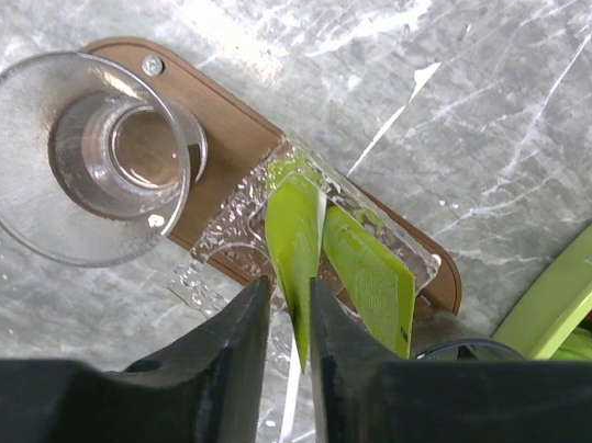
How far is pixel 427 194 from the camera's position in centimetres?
31.7

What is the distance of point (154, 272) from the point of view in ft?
1.05

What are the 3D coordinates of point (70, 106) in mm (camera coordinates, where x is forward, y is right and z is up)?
(202, -104, 53)

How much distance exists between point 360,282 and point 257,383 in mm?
59

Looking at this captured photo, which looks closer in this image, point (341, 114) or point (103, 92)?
point (103, 92)

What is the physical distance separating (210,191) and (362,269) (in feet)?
0.48

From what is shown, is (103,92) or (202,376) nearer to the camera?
(202,376)

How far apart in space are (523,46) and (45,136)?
299 millimetres

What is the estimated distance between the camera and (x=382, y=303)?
155mm

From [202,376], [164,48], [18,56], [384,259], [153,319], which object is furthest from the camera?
[153,319]

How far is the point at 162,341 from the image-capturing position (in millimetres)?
334

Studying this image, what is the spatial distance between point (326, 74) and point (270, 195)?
12.9 centimetres

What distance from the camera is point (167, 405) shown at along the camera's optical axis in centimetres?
4.9

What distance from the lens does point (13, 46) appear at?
0.922 feet

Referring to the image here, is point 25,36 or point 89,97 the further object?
point 25,36

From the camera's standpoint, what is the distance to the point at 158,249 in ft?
1.04

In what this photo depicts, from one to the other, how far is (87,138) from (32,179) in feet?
0.16

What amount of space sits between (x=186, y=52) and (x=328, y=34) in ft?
0.31

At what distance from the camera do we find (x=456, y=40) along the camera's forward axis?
293 millimetres

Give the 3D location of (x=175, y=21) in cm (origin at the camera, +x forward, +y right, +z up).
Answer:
(28.2, -7.8, 12.9)

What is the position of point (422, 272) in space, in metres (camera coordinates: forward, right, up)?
(0.213, 0.063, -0.025)

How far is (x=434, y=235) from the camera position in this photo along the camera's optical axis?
0.32m

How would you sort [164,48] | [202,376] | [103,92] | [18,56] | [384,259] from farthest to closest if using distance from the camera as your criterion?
[18,56] > [164,48] > [103,92] > [384,259] > [202,376]
